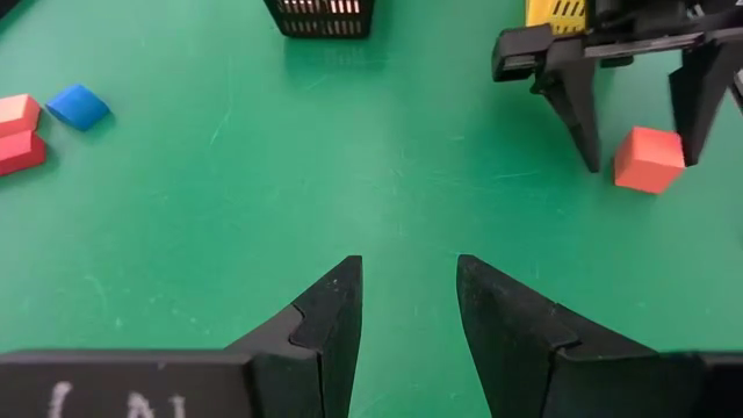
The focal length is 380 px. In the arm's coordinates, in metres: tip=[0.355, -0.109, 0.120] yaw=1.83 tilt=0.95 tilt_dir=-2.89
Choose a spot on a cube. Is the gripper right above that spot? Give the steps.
Cube: pixel (675, 157)
Spot straight below the gripper: (392, 368)
Offset right in the image ≈ 0.182 m
Offset up in the image ≈ 0.117 m
Image right, in the arm's axes = (cos(yaw), sin(yaw)) = (cos(1.83), sin(1.83)) = (-0.256, 0.967)
Image up, in the arm's axes = (-sin(yaw), cos(yaw)) = (-0.967, -0.256)
Move = offset right * image right + offset up * image up = 0.182 * (-0.256, 0.967) + 0.117 * (-0.967, -0.256) = (-0.160, 0.146) m
Goal = tip + move = (0.355, -0.109) + (-0.160, 0.146) = (0.195, 0.037) m
Length of the move = sqrt((-0.160)^2 + 0.146^2) = 0.217 m
Lined up (within 0.02 m)? 0.217 >= 0.02, so no
